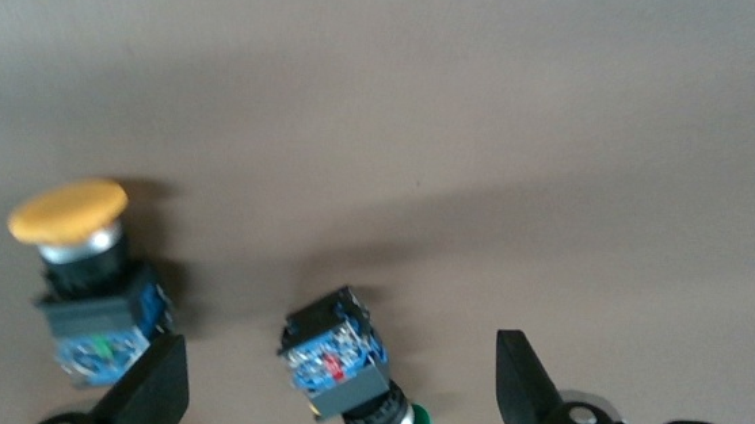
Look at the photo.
aligned with the green-capped button located at (349, 370) within 2 centimeters?
Answer:
nope
how far away is the green-capped button located at (349, 370) from the camera in this shot
[centimeters]
Answer:
21.8
